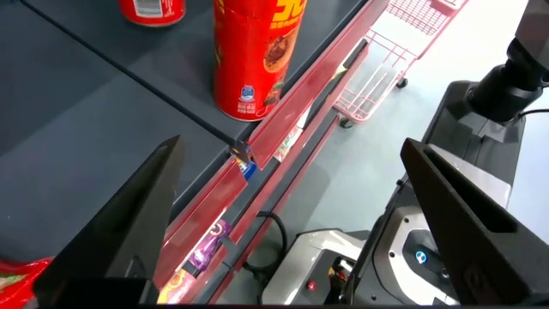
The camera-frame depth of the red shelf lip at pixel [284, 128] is 31 cm.
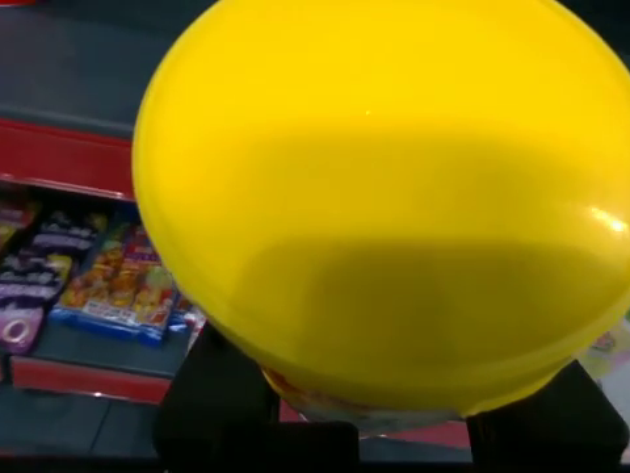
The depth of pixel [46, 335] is 62 cm.
